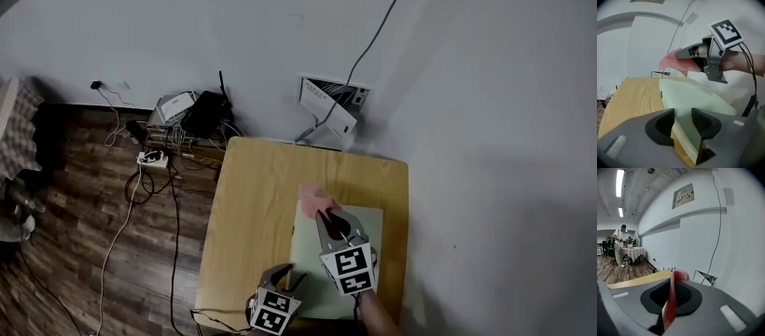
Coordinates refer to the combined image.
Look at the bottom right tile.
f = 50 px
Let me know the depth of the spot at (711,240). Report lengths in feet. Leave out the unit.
1.7
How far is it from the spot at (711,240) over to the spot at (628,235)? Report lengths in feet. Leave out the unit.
18.7
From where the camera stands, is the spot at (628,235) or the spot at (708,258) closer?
spot at (708,258)
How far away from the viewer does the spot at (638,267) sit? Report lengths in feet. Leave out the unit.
4.9
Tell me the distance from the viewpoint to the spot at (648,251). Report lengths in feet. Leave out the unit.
6.2
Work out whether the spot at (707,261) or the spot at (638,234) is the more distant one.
spot at (638,234)
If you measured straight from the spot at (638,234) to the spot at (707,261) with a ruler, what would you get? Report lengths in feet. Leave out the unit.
13.7
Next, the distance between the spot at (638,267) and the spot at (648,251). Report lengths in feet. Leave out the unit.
2.6
